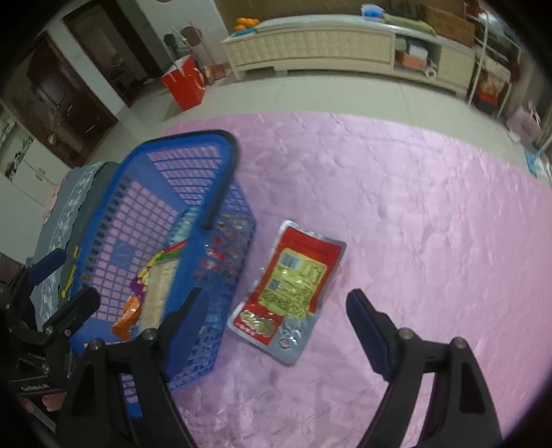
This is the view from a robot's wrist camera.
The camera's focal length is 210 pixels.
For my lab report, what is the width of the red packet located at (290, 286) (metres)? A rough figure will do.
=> ~0.08m
